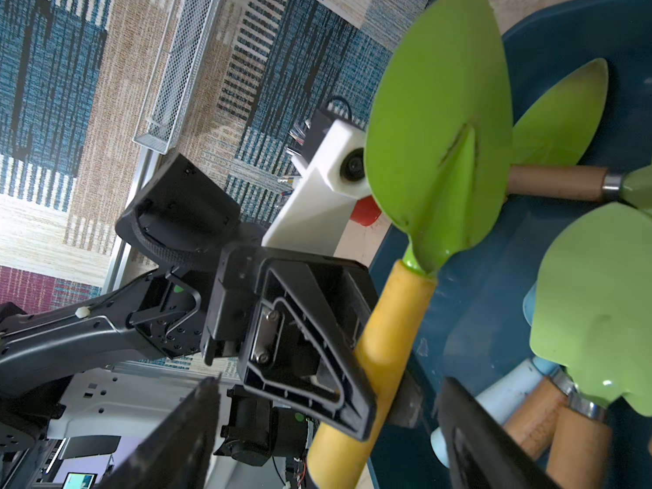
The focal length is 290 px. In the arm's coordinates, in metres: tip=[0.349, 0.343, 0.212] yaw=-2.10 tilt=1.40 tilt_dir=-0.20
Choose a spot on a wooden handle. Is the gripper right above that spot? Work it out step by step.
Wooden handle: at (577, 462)
Spot straight below the gripper: (638, 446)
Offset right in the image ~ -0.021 m
Offset up in the image ~ -0.006 m
Image right, in the arm's axes = (cos(yaw), sin(yaw)) = (cos(-2.10), sin(-2.10)) = (-0.505, -0.863)
Image up, in the arm's axes = (-sin(yaw), cos(yaw)) = (0.863, -0.505)
Move = offset right * image right + offset up * image up = -0.021 * (-0.505, -0.863) + (-0.006) * (0.863, -0.505) = (0.005, 0.021) m
Target = tip + move = (0.349, 0.343) + (0.005, 0.021) = (0.354, 0.364) m
Length of the move = sqrt(0.005**2 + 0.021**2) = 0.022 m
Lined up (within 0.02 m)? 0.022 >= 0.02, so no
